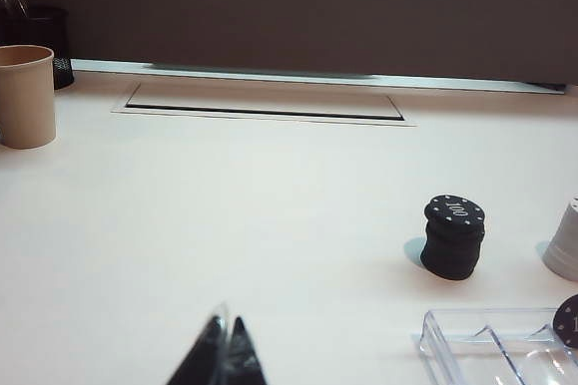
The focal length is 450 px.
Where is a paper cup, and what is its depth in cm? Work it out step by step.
Pixel: (15, 73)
Endpoints: (11, 46), (14, 148)
Span in pixels = √((14 - 11)² + (148 - 46)²) = 102 px
Actual span ≈ 10.8 cm
Distance = focal length · actual span / span in pixels = 450 · 10.8 / 102 = 47.6 cm
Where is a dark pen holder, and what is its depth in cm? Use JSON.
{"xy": [44, 28], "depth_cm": 59.4}
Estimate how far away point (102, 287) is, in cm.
31.4
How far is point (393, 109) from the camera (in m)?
0.65
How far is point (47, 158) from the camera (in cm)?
46.8
